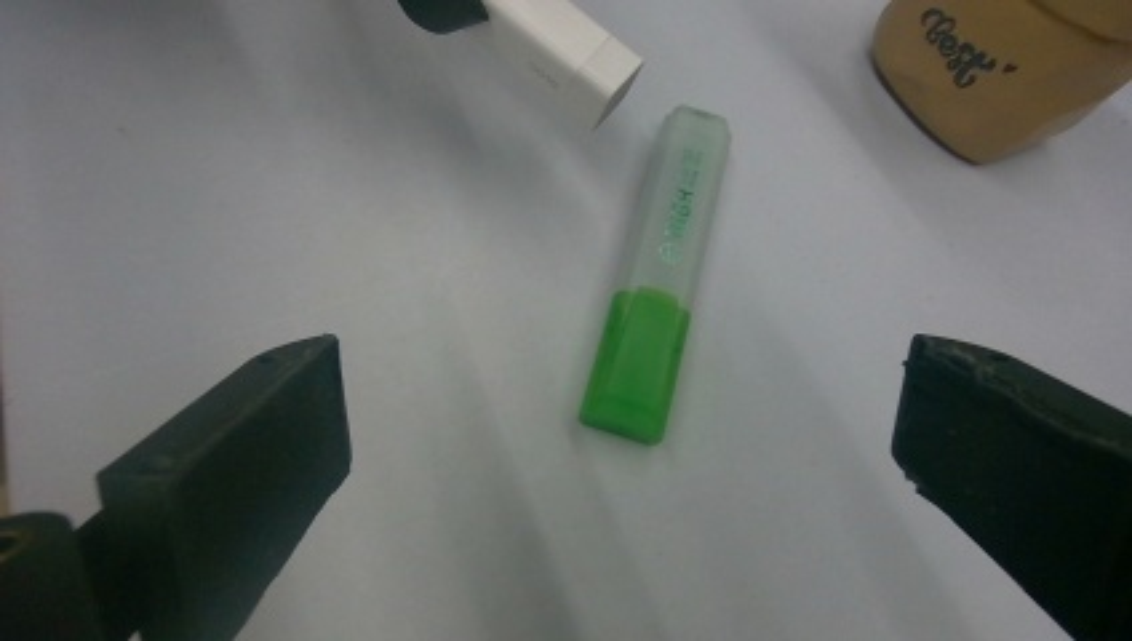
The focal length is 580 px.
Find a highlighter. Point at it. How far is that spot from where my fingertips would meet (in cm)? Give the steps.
Where the fingertips would meet: pixel (610, 353), depth ≈ 11.2 cm
Highlighter: pixel (631, 388), depth ≈ 16.0 cm
Ahead = object depth − fingertip depth = 16.0 − 11.2 = 4.8 cm
Right of the fingertips ≈ 1.0 cm
Down from the fingertips ≈ 1.3 cm
Straight-line distance = √(ahead² + right² + down²) = √(4.8² + 1.0² + 1.3²) = 5.1 cm
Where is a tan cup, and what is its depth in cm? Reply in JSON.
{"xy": [997, 68], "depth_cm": 19.8}
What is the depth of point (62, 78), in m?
0.20
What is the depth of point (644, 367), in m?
0.16
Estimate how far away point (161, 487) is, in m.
0.06
